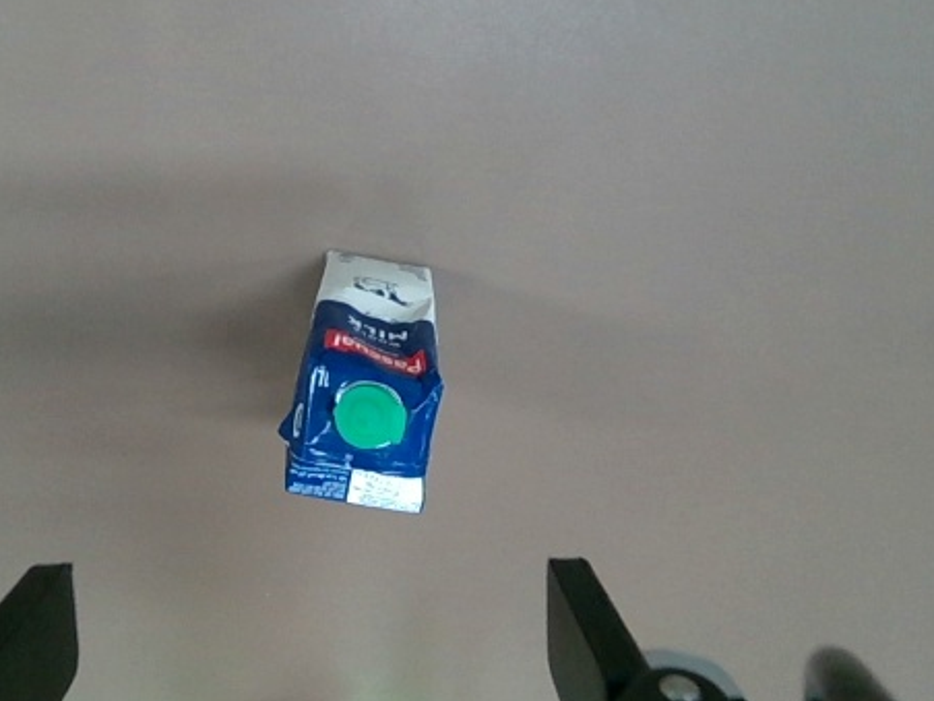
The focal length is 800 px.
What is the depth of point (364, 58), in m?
0.54
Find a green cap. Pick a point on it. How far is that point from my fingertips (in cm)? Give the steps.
Where the fingertips would meet: at (312, 573), depth ≈ 16.4 cm
Green cap: at (370, 412), depth ≈ 38.7 cm
Forward = object depth − fingertip depth = 38.7 − 16.4 = 22.3 cm
Right of the fingertips ≈ 1.4 cm
Down from the fingertips ≈ 0.3 cm
Distance = √(forward² + right² + down²) = √(22.3² + 1.4² + 0.3²) = 22.3 cm
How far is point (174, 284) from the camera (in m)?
0.58
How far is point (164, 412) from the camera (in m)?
0.61
